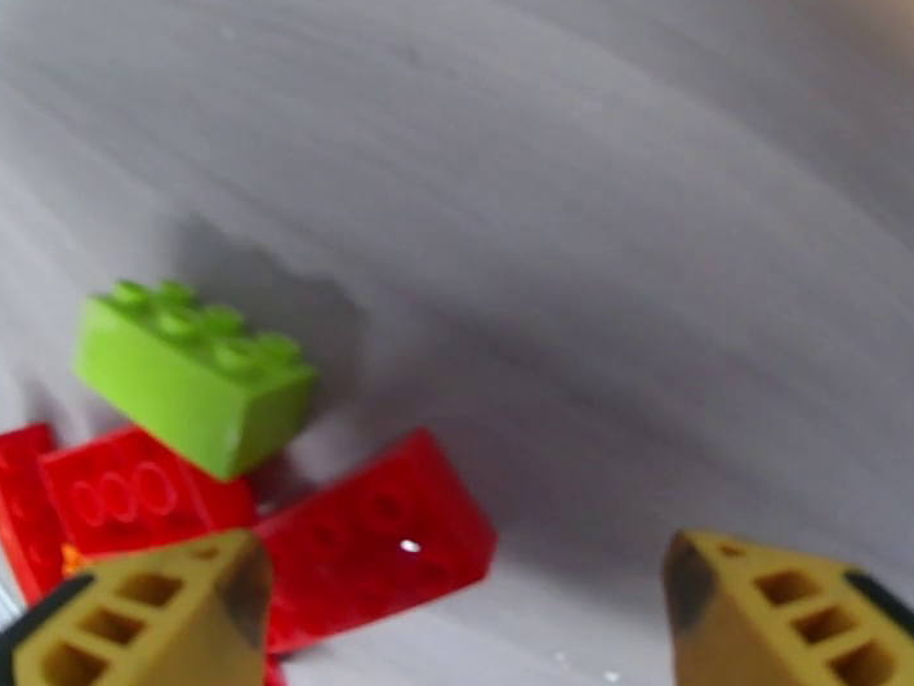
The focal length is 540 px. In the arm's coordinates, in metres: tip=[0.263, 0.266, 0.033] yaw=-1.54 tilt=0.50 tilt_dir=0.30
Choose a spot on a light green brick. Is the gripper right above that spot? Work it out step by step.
Light green brick: pixel (196, 373)
Spot straight below the gripper: (493, 538)
Offset right in the image ~ -0.052 m
Offset up in the image ~ 0.036 m
Image right, in the arm's axes = (cos(yaw), sin(yaw)) = (cos(-1.54), sin(-1.54)) = (0.031, -1.000)
Image up, in the arm's axes = (-sin(yaw), cos(yaw)) = (1.000, 0.031)
Move = offset right * image right + offset up * image up = -0.052 * (0.031, -1.000) + 0.036 * (1.000, 0.031) = (0.034, 0.053) m
Goal = tip + move = (0.263, 0.266) + (0.034, 0.053) = (0.297, 0.319) m
Length of the move = sqrt(0.034**2 + 0.053**2) = 0.063 m
Lined up (within 0.02 m)? 0.063 >= 0.02, so no
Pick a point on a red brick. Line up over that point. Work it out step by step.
Red brick: pixel (370, 540)
Spot straight below the gripper: (493, 538)
Offset right in the image ~ -0.024 m
Offset up in the image ~ 0.001 m
Image right, in the arm's axes = (cos(yaw), sin(yaw)) = (cos(-1.54), sin(-1.54)) = (0.031, -1.000)
Image up, in the arm's axes = (-sin(yaw), cos(yaw)) = (1.000, 0.031)
Move = offset right * image right + offset up * image up = -0.024 * (0.031, -1.000) + 0.001 * (1.000, 0.031) = (0.000, 0.024) m
Goal = tip + move = (0.263, 0.266) + (0.000, 0.024) = (0.263, 0.290) m
Length of the move = sqrt(0.000**2 + 0.024**2) = 0.024 m
Lined up before moving (within 0.02 m)? 0.024 >= 0.02, so no
